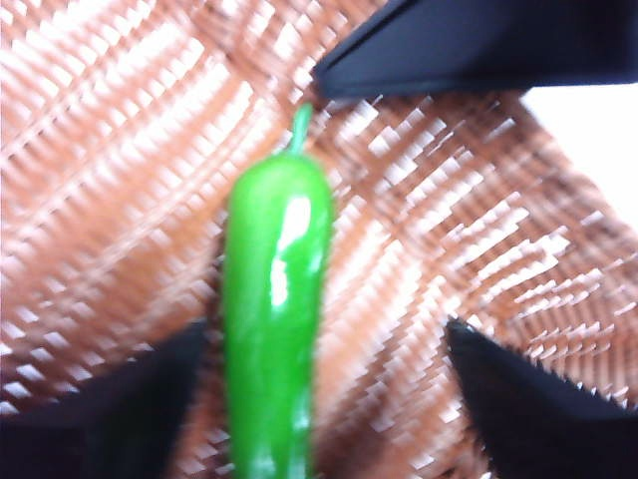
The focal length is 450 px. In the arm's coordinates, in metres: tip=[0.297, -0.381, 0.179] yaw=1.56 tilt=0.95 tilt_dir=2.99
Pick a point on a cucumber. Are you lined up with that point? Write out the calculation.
Cucumber: at (274, 319)
Where the gripper would land if it went straight down: (326, 331)
Error right in the picture ≈ -0.016 m
Error up in the picture ≈ -0.002 m
Picture right, in the arm's axes = (cos(yaw), sin(yaw)) = (cos(1.56), sin(1.56)) = (0.011, 1.000)
Picture up, in the arm's axes = (-sin(yaw), cos(yaw)) = (-1.000, 0.011)
Move = error right * picture right + error up * picture up = -0.016 * (0.011, 1.000) + (-0.002) * (-1.000, 0.011) = (0.002, -0.016) m
Goal = tip + move = (0.297, -0.381) + (0.002, -0.016) = (0.299, -0.397) m
Distance to move = sqrt(0.002^2 + (-0.016)^2) = 0.016 m
Lined up (within 0.02 m)? 0.016 < 0.02, so yes
